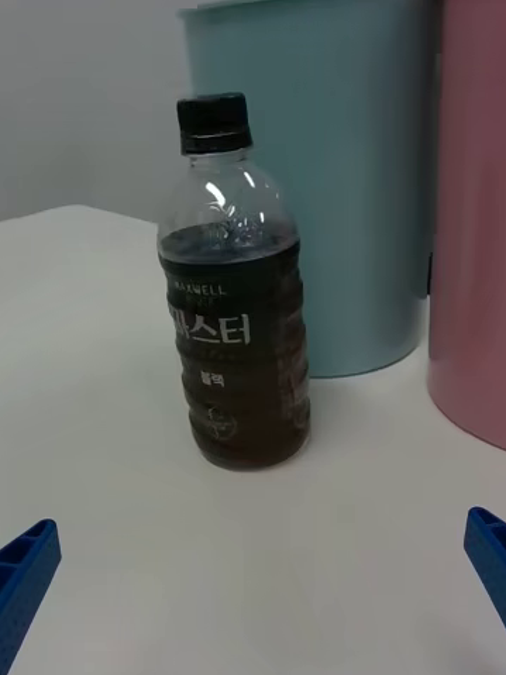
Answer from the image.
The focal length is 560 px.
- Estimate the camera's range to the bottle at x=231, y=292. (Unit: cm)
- 25 cm
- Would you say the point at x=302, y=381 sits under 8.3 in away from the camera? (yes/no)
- no
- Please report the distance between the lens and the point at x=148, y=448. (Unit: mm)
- 323 mm
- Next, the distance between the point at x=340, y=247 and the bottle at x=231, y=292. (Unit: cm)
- 11 cm
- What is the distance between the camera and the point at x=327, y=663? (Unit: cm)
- 20 cm
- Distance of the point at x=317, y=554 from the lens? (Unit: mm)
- 242 mm
